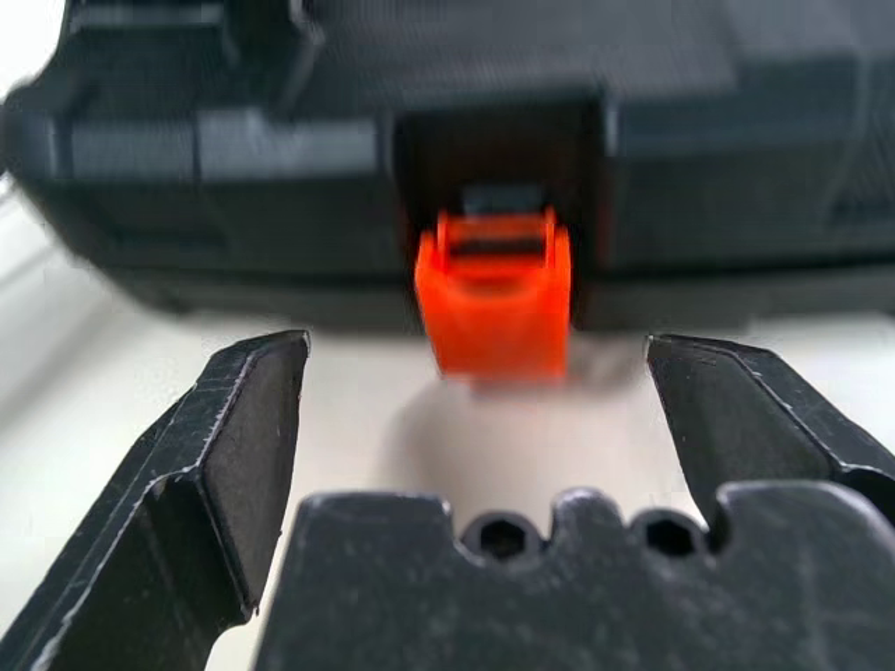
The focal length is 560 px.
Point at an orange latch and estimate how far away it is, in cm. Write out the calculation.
Position in the image: (492, 295)
Edges: (417, 295), (569, 295)
Span in pixels = 569 - 417 = 152 px
Actual span: about 2.6 cm
Depth = focal length * actual span / span in pixels = 560 * 2.6 / 152 = 9.6 cm
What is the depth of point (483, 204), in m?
0.101
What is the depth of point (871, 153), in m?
0.087
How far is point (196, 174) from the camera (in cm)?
10.4
